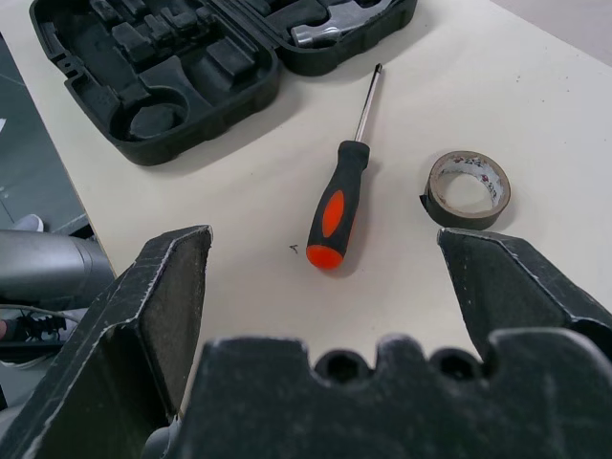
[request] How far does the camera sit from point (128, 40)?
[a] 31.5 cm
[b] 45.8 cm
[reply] [a]
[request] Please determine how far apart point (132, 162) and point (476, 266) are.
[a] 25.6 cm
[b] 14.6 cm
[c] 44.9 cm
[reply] [a]
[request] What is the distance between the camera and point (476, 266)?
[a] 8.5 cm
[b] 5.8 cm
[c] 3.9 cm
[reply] [a]
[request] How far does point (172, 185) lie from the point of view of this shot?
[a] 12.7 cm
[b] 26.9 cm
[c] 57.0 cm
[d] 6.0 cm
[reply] [b]
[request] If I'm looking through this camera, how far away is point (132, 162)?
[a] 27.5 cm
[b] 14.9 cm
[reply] [a]
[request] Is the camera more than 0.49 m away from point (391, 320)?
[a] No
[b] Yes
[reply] [a]
